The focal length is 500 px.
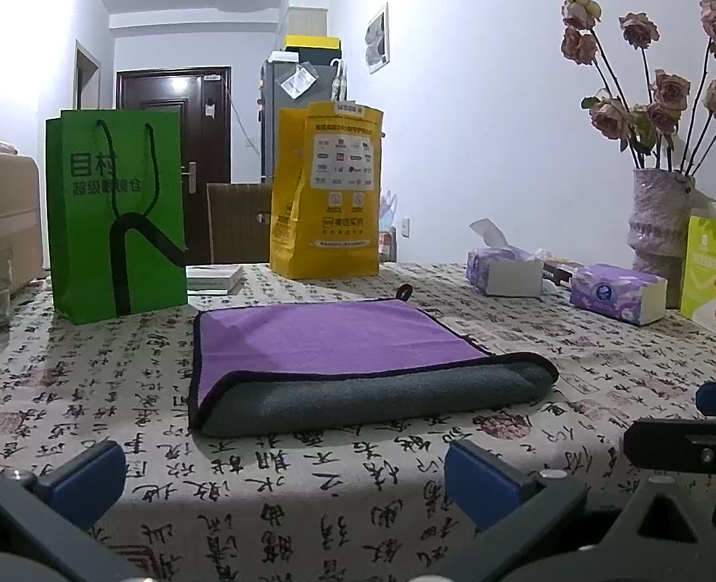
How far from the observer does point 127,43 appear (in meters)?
4.221

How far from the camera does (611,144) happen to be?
40.48 inches

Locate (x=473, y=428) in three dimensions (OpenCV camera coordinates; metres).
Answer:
(0.086, 0.098, 0.348)

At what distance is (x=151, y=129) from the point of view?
1.930 ft

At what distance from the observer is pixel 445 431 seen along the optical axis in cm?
34.1

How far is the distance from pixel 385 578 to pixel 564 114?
1223 mm

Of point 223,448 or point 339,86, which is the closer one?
point 223,448

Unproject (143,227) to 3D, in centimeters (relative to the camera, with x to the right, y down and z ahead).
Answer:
(-27.3, -8.6, 60.2)

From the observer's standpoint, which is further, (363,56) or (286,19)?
(286,19)

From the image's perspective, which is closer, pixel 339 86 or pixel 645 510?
pixel 645 510

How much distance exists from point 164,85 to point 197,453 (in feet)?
16.464

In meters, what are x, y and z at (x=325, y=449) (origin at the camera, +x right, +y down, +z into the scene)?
(-0.019, 0.102, 0.311)

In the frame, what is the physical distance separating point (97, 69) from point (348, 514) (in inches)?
186.11

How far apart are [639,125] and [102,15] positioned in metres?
4.621

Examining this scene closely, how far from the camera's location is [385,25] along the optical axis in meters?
2.418

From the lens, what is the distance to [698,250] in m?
0.688

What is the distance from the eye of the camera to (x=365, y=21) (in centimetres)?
275.3

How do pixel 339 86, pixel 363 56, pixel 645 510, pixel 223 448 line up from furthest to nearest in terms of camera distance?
pixel 339 86 → pixel 363 56 → pixel 223 448 → pixel 645 510

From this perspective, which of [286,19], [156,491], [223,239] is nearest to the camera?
[156,491]

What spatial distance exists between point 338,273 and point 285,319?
1.038 feet

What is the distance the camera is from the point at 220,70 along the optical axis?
14.965 feet

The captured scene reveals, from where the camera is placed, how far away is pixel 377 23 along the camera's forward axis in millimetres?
2530

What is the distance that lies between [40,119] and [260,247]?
206.9 centimetres
